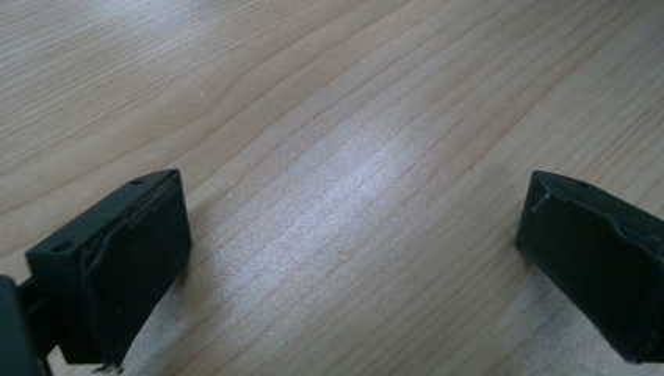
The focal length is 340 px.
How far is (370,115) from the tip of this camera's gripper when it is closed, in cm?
2.7

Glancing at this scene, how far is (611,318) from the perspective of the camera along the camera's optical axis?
62 mm

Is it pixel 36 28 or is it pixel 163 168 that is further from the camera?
pixel 36 28

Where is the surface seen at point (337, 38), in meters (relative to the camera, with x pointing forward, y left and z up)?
(0.127, -0.002, 0.056)

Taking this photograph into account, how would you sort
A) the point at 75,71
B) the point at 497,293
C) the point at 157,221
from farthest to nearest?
the point at 75,71
the point at 497,293
the point at 157,221

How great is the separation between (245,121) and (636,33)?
0.153 m

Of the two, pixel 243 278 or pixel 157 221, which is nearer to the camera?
pixel 157 221

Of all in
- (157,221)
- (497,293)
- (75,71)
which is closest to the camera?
(157,221)

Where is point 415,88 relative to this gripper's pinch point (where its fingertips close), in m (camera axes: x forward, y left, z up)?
(0.008, -0.020, 0.037)

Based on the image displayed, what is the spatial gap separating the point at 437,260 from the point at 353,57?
0.253 feet

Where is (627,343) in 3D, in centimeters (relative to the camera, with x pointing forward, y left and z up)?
(5.9, -5.1, -2.7)

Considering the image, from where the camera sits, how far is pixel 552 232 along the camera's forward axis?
7.4 centimetres

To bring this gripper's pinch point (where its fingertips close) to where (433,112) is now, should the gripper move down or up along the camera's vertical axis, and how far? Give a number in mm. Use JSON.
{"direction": "up", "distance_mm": 28}

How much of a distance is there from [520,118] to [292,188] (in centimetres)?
8.1

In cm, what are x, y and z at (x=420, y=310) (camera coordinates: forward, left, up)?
(9.2, -2.4, -3.3)

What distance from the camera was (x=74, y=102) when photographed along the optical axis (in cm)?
11.4

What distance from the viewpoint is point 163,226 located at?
0.243ft

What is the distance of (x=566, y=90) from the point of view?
0.121 metres

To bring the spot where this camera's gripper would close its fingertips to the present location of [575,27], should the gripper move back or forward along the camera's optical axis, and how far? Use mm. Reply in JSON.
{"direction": "forward", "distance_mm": 21}

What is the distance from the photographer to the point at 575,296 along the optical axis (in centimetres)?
7.1

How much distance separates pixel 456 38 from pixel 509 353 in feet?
0.355

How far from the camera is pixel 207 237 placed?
98 mm

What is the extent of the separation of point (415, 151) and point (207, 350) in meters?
0.083

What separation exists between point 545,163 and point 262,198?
0.091 m

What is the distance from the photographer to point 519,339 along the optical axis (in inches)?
3.52

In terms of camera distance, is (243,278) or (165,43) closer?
(243,278)

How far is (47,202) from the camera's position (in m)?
0.101
